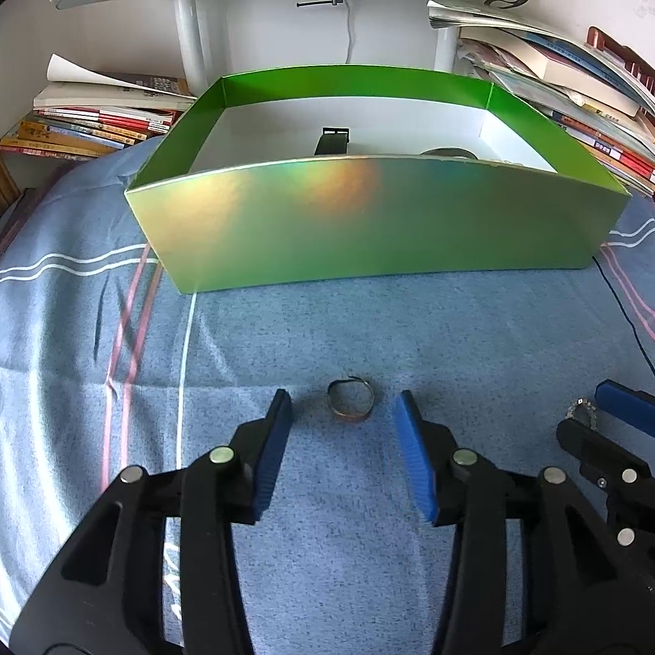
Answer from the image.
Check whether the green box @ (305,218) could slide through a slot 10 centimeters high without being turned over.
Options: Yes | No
Yes
